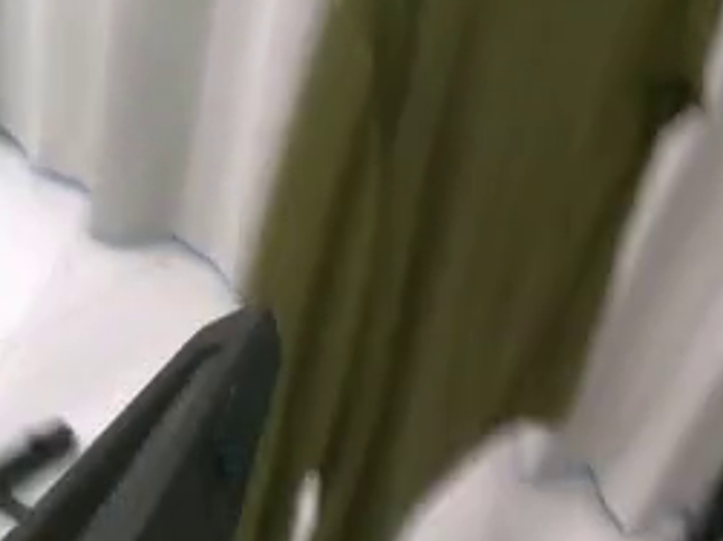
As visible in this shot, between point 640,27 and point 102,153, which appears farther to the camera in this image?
point 102,153

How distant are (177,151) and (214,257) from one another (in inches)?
7.01

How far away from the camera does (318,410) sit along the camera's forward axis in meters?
0.583

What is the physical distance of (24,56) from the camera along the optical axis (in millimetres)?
1649

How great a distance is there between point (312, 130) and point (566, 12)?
0.483 ft

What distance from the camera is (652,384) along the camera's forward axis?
4.113 feet

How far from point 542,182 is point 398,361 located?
0.481ft

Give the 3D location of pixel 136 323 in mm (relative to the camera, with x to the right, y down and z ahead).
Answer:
(-329, 85, 1509)

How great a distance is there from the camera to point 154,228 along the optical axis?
1.653m

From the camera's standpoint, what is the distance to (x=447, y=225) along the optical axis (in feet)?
1.805

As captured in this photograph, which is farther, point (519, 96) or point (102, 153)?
point (102, 153)

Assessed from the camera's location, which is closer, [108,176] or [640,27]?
[640,27]

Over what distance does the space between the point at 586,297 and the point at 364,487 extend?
207 millimetres

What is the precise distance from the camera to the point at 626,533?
4.329 feet

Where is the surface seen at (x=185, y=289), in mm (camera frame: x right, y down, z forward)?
(-273, 35, 1603)

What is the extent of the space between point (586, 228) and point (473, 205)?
0.272ft

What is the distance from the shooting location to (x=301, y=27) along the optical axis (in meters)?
1.347

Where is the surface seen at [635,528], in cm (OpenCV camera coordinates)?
(40.4, 38.3, 131.4)

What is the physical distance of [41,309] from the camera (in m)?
1.493

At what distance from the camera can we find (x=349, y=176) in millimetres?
510

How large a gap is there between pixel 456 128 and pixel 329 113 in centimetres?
7.2
